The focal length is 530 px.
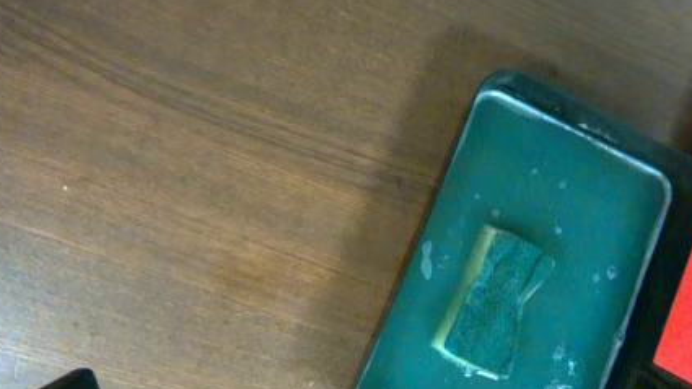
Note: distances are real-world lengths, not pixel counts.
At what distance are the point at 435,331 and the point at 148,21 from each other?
0.291 metres

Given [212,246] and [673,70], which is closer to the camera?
[212,246]

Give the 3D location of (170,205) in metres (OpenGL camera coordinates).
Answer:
(-0.117, -0.008, -0.358)

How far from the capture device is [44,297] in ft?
1.128

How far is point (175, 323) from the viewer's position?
0.352 m

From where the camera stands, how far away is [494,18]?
0.400 metres

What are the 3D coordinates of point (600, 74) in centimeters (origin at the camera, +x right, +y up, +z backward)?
(19.9, 9.4, -40.7)

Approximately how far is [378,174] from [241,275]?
4.63 inches

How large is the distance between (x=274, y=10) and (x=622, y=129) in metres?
0.261

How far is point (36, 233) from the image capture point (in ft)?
1.137

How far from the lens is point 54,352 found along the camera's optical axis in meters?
0.341

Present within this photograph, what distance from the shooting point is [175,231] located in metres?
0.357

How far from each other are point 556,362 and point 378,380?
5.20 inches

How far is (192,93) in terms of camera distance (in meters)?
0.367

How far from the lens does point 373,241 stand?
1.222 feet

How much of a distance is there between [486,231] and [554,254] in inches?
2.26

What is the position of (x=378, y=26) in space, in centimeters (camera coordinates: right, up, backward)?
(2.4, 12.2, -38.8)

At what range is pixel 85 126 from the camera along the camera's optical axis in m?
0.356

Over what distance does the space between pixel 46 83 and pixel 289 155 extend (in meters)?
0.164

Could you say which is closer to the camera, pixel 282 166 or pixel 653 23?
pixel 282 166
